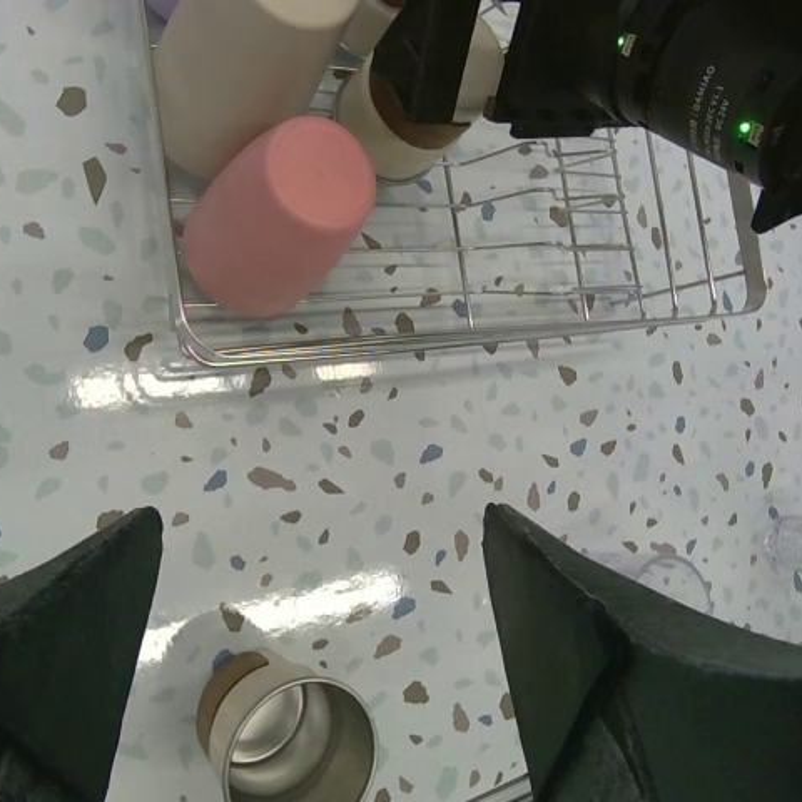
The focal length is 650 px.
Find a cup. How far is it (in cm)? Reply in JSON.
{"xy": [288, 734], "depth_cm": 37.3}
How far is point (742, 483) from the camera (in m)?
0.593
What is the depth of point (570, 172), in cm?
53.1
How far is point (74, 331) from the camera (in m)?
0.353
